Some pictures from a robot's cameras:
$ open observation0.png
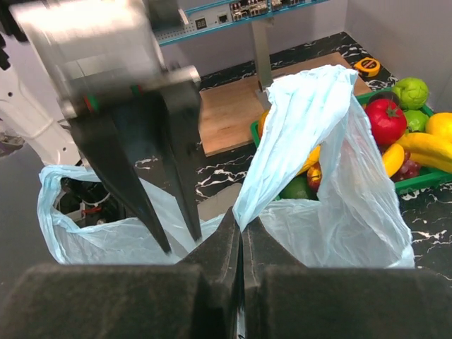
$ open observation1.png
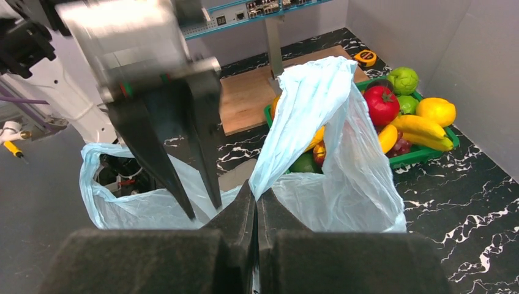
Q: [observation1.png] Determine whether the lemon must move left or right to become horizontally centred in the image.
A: left
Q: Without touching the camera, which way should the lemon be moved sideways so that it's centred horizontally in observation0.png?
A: left
